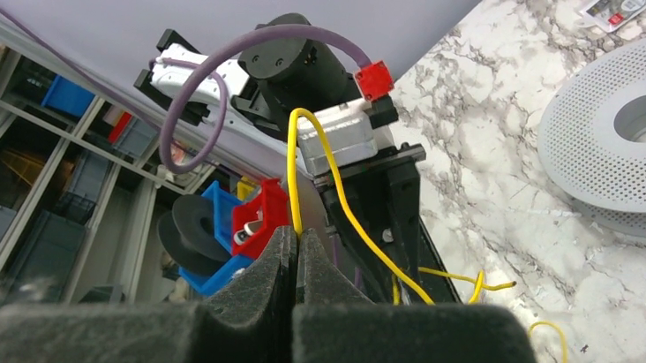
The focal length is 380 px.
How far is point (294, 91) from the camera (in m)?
0.278
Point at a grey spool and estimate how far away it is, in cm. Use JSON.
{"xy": [612, 131], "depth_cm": 38.1}
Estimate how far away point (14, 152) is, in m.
2.198
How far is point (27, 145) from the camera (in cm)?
228.4
